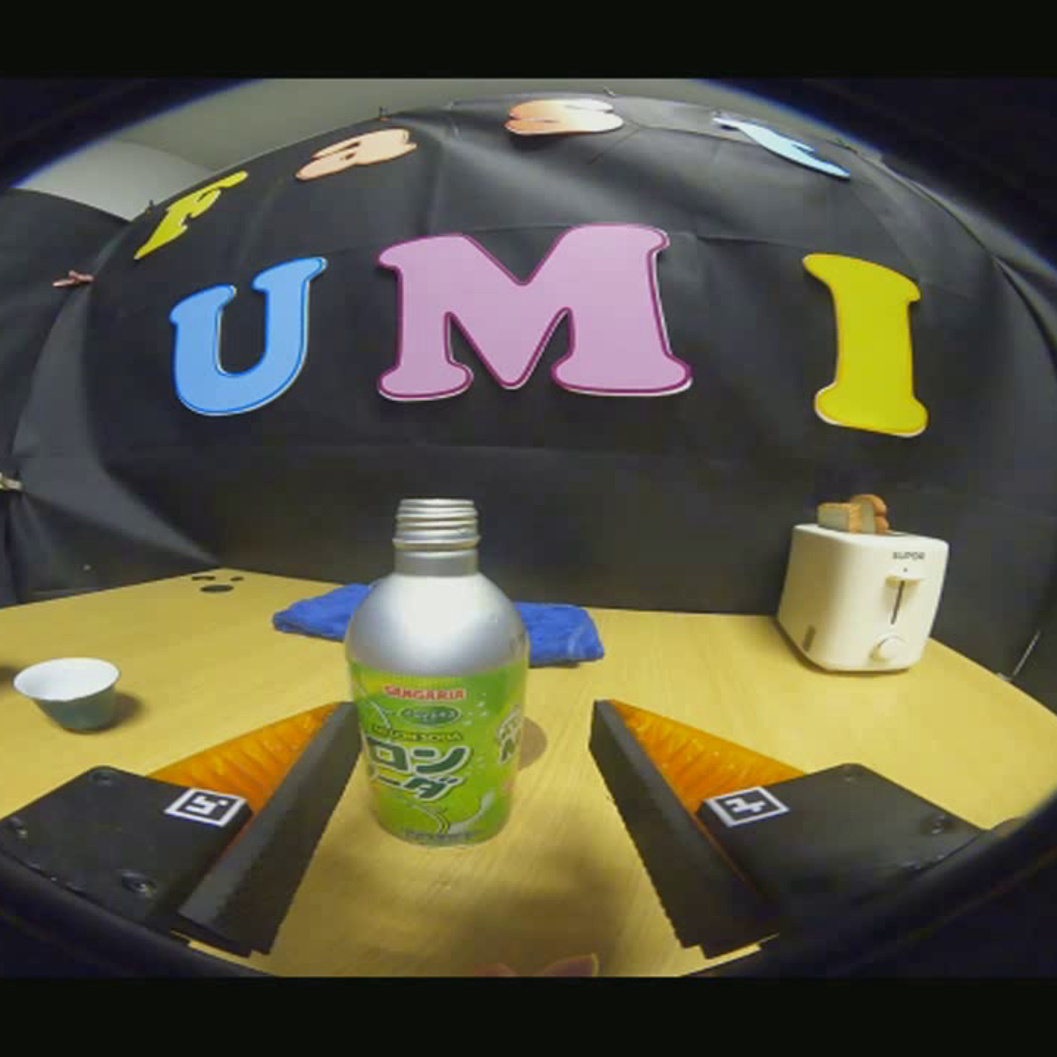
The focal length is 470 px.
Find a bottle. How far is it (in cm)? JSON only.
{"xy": [438, 633], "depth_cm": 15.4}
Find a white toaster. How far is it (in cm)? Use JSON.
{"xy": [862, 589], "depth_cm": 29.8}
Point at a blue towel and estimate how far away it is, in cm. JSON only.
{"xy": [562, 633], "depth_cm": 44.8}
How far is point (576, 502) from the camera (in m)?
0.569
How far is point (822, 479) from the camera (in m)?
0.466
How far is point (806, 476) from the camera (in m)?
0.472
